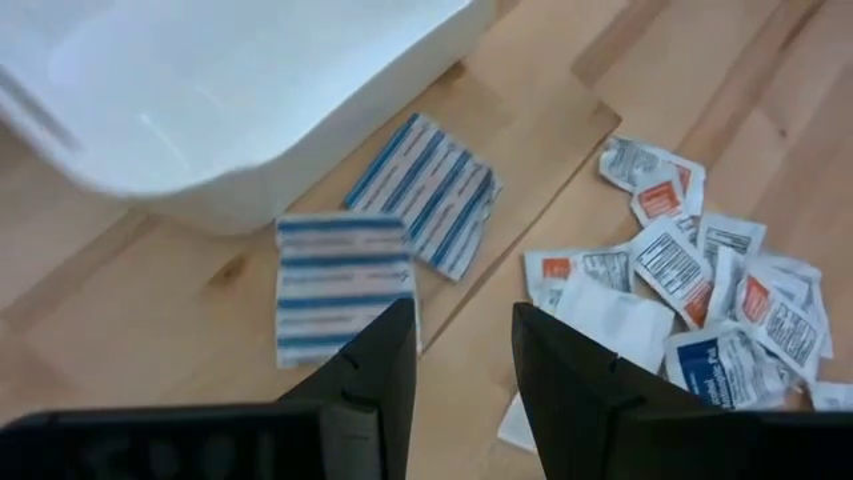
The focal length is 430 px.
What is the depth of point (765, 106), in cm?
26.4
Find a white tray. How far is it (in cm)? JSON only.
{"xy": [193, 102], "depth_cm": 19.5}
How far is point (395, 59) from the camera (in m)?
0.161
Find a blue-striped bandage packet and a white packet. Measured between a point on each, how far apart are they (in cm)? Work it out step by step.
Blue-striped bandage packet: at (428, 184), depth ≈ 20.9 cm
White packet: at (673, 268), depth ≈ 21.8 cm
Offset in the image plane ≈ 13.1 cm
Depth offset = 21.8 - 20.9 = 0.9 cm
Straight-line distance = sqrt(offset in the image plane^2 + depth offset^2) = sqrt(13.1^2 + 0.9^2) = 13.1 cm
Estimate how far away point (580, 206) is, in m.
0.223
